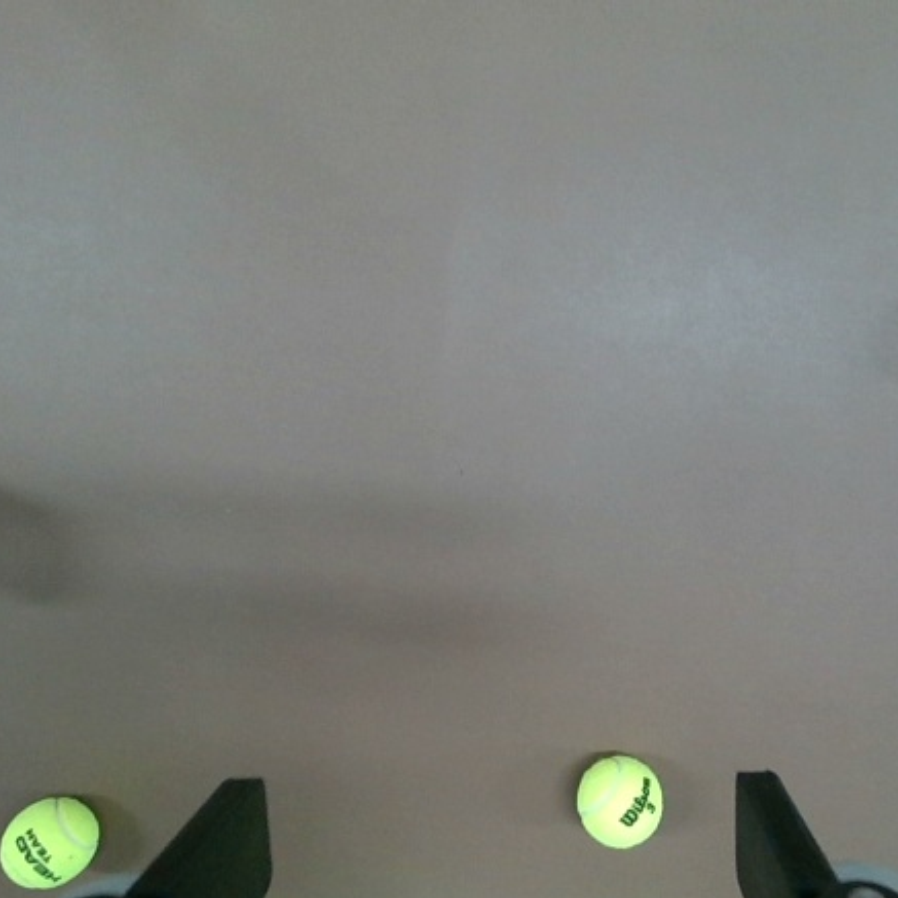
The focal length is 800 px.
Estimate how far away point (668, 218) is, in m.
0.60
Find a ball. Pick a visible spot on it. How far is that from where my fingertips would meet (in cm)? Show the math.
Where the fingertips would meet: pixel (503, 785), depth ≈ 16.4 cm
Ball: pixel (621, 802), depth ≈ 60.6 cm
Forward = object depth − fingertip depth = 60.6 − 16.4 = 44.2 cm
Right of the fingertips ≈ 6.1 cm
Down from the fingertips ≈ 17.4 cm
Distance = √(forward² + right² + down²) = √(44.2² + 6.1² + 17.4²) = 47.9 cm
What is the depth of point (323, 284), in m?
0.61
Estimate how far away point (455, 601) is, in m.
0.65
